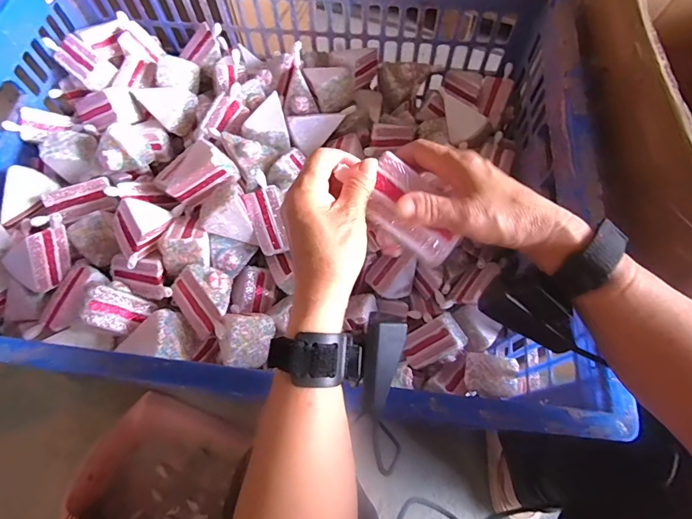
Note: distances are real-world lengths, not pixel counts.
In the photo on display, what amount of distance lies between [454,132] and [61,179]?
24.88 inches

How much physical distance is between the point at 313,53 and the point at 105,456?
0.80 metres

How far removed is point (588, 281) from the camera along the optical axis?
27.5 cm

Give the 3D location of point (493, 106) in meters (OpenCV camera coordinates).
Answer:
(0.252, -0.262, 0.682)

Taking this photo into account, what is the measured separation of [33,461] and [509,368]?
0.84m

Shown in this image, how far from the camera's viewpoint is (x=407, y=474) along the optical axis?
727 millimetres

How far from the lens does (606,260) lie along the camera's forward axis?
0.27m

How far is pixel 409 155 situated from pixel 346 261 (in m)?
0.10

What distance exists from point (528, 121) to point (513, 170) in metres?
0.07

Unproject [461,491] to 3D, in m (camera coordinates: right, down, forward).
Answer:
(0.207, 0.417, 0.717)

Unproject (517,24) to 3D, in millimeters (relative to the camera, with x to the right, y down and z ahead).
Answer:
(277, -380, 645)

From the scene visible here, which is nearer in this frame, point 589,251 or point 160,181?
point 589,251

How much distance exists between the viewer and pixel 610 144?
50.5 centimetres

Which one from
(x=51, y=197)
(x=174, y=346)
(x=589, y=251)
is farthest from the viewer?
(x=51, y=197)

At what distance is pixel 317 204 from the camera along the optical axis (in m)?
0.28

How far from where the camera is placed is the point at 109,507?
0.67 m

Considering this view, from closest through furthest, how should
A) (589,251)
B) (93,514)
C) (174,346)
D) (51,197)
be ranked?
(589,251), (174,346), (51,197), (93,514)

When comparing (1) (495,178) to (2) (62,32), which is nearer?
(1) (495,178)

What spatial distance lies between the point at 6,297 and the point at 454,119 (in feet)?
2.32

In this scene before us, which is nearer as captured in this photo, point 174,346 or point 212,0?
point 174,346

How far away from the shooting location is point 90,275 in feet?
1.75

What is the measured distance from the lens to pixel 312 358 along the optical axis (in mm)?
265

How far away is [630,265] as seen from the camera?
27.2 centimetres
